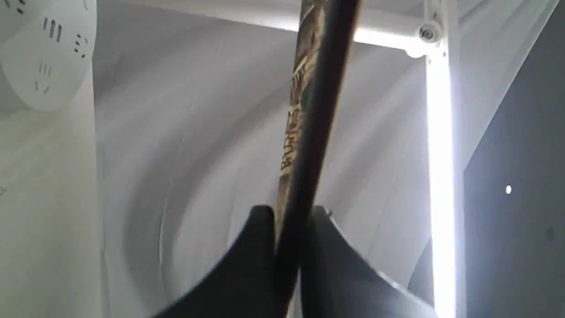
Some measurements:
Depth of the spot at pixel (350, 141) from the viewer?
Approximately 140.6 cm
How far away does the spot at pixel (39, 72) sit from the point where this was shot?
Approximately 29.4 cm
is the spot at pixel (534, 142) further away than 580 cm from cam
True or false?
False
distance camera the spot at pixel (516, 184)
Approximately 330.0 cm
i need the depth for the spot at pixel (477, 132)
Approximately 143.8 cm
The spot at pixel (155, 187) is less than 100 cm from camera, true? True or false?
False
